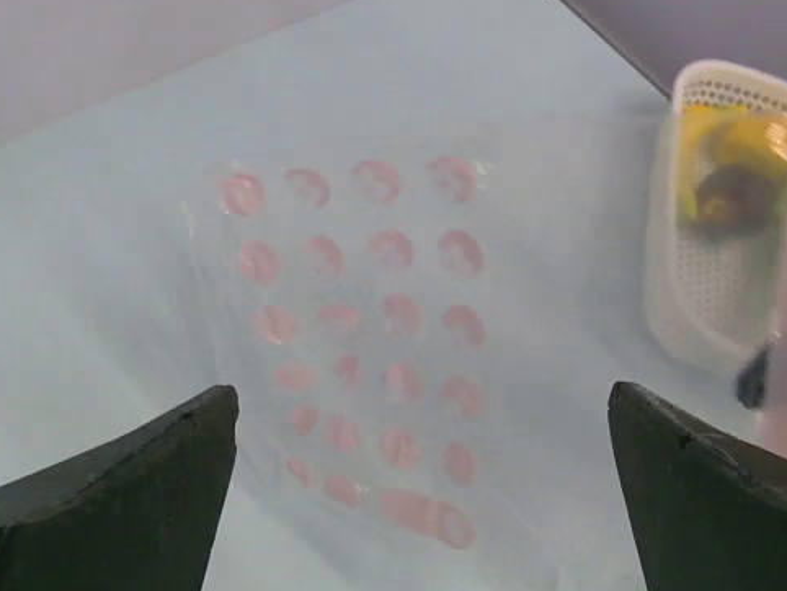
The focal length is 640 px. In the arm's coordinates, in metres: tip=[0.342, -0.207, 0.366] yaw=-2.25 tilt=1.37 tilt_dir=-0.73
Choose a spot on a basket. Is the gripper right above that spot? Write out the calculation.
Basket: pixel (670, 302)
Where the gripper would land: (319, 559)
Gap right in the image ≈ 0.280 m
Gap up in the image ≈ 0.203 m
Image right, in the arm's axes = (cos(yaw), sin(yaw)) = (cos(-2.25), sin(-2.25)) = (-0.628, -0.778)
Image up, in the arm's axes = (-sin(yaw), cos(yaw)) = (0.778, -0.628)
Move = gap right × image right + gap up × image up = 0.280 × (-0.628, -0.778) + 0.203 × (0.778, -0.628) = (-0.018, -0.345) m
Target = tip + move = (0.342, -0.207) + (-0.018, -0.345) = (0.324, -0.552) m
Length of the move = √((-0.018)² + (-0.345)²) = 0.345 m
Lined up (within 0.02 m)? 0.345 ≥ 0.02, so no
